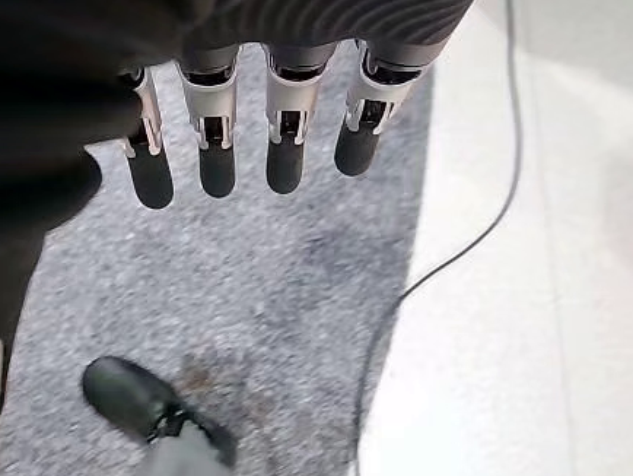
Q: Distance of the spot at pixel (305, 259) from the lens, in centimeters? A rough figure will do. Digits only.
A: 60
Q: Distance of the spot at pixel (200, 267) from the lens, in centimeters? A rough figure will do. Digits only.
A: 55
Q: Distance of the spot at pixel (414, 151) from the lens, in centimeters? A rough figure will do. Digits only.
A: 70
